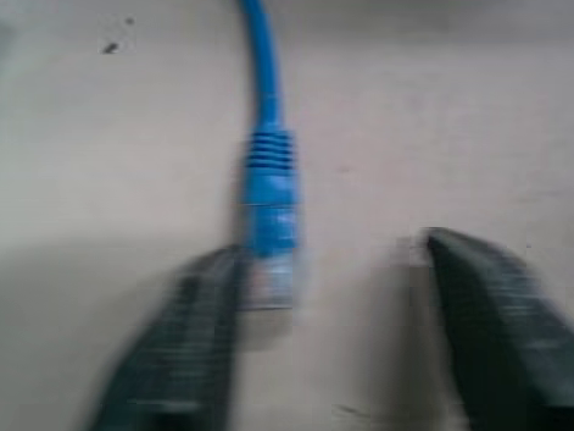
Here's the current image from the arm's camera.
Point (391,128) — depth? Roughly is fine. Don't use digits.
twelve centimetres
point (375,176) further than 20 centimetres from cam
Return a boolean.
false
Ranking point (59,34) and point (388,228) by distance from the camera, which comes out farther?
point (59,34)
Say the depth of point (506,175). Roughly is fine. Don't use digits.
eleven centimetres
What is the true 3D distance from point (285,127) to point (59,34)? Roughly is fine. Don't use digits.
seven centimetres
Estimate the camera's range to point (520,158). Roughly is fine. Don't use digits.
eleven centimetres
